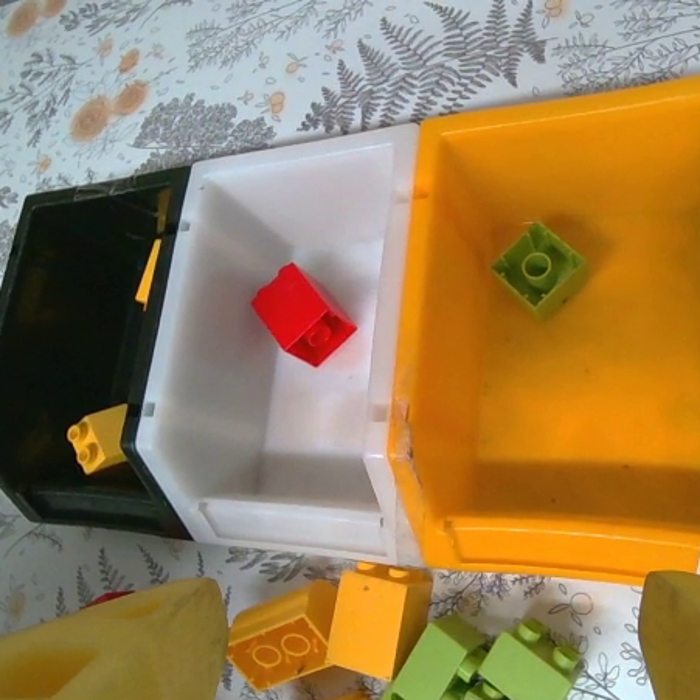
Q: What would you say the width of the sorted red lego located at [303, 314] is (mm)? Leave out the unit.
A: 33
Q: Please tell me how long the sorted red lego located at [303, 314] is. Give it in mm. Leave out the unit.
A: 49
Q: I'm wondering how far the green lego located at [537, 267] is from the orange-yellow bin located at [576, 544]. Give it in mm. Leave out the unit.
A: 128
